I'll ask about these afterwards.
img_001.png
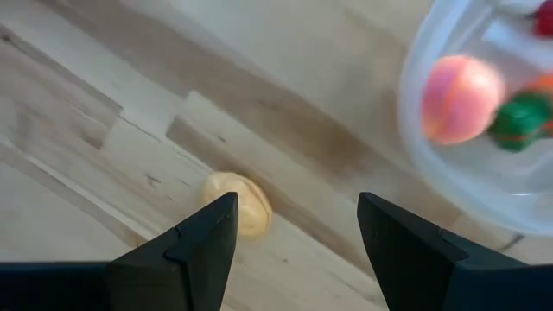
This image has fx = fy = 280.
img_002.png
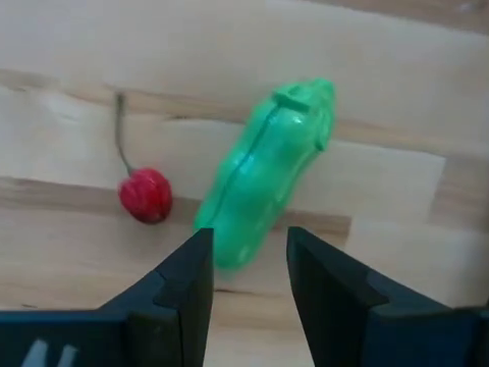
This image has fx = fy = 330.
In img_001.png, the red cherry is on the right.
